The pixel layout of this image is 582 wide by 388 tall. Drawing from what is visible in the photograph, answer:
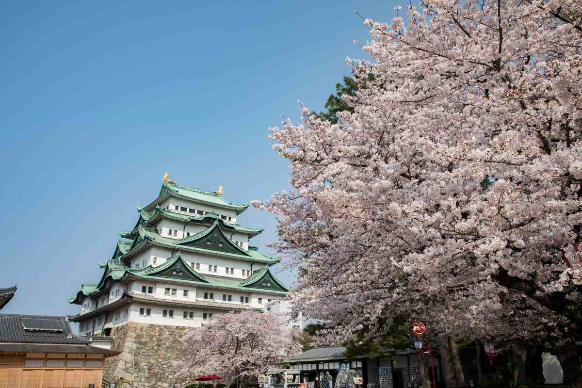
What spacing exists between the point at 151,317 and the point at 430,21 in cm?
3559

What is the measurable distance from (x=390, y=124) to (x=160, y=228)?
3970 centimetres

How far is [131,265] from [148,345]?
14559 millimetres

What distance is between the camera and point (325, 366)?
3269cm

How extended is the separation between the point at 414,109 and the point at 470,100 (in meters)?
1.97

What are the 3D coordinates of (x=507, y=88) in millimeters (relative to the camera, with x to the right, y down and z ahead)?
(4279, -2085, 7988)

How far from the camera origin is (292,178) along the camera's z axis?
45.7ft

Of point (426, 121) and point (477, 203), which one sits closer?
point (477, 203)

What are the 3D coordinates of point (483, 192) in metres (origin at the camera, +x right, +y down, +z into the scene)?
(5.30, -0.05, 11.11)

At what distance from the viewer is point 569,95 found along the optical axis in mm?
6816

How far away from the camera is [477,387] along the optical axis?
20.4m

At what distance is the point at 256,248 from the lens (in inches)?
2092

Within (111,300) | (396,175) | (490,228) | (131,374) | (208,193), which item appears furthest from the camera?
(208,193)

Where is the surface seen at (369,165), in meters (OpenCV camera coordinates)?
(2.24, -0.80, 11.47)

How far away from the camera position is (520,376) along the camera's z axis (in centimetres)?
2450

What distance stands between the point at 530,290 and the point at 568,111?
3.90 m

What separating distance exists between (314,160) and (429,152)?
19.7 ft

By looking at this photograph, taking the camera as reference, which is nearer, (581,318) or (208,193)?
(581,318)

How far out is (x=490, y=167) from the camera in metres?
7.79

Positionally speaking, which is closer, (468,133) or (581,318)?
(581,318)

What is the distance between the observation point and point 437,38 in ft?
33.4

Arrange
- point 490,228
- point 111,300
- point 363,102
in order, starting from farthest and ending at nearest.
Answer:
point 111,300, point 363,102, point 490,228

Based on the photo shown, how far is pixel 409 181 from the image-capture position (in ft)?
35.2
